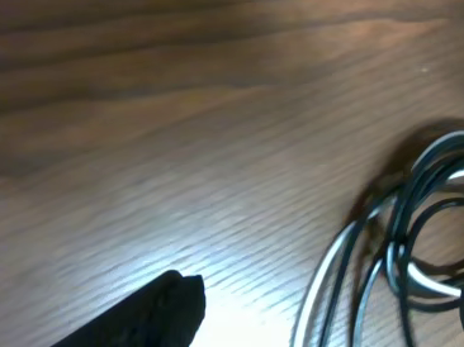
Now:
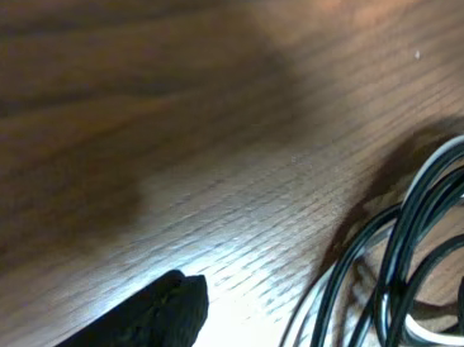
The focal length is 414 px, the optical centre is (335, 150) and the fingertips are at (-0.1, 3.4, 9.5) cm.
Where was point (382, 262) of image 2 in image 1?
[388, 221]
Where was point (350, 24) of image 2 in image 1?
[375, 46]
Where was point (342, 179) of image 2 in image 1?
[364, 158]
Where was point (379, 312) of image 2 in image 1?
[386, 256]
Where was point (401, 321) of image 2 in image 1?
[405, 265]
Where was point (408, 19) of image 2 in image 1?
[419, 44]
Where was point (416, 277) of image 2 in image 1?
[414, 230]
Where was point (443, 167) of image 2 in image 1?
[438, 154]
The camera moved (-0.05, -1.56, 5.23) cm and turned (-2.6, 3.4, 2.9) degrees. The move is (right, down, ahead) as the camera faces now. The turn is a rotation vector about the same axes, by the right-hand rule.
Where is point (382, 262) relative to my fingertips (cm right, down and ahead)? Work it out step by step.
Same point in image 1: (388, 221)
Lens distortion: small
With the camera's turn undone = (388, 221) rotated by (2.6, -3.4, -2.9) degrees = (366, 199)
Shift in y = 199 - 262 = -63 px
Pixels from centre = 199 - 150 = 49 px
Depth = (focal length × move down - pixels from centre × move ahead) / shift = (414 × (-1.56) - 49 × 5.23) / (-63) = (-645.84 - 256.27) / (-63) = -902.11 / (-63) = 14.3 cm
Right of the camera = (x - centre x) × depth / focal length = (382 - 335) × 14.3 / 414 = 1.6 cm
Down from the camera = (y - centre y) × depth / focal length = (262 - 150) × 14.3 / 414 = 3.9 cm
From the fingertips = (right, down, depth) - fingertips = (1.6, 3.9, 14.3) - (-0.1, 3.4, 9.5) = (1.7, 0.5, 4.8) cm
Would closing now pinch that exact spot? no
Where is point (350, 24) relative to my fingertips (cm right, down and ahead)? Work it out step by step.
Same point in image 1: (375, 46)
Lens distortion: small
With the camera's turn undone = (375, 46) rotated by (2.6, -3.4, -2.9) degrees = (345, 25)
Shift in x = 345 - 350 = -5 px, too small to triangulate
Depth ≈ 14.2 cm
Right of the camera = (x - centre x) × depth / focal length = (350 - 335) × 14.2 / 414 = 0.5 cm
Down from the camera = (y - centre y) × depth / focal length = (24 - 150) × 14.2 / 414 = -4.3 cm
From the fingertips = (right, down, depth) - fingertips = (0.5, -4.3, 14.2) - (-0.1, 3.4, 9.5) = (0.6, -7.7, 4.7) cm
Would closing now pinch that exact spot? no
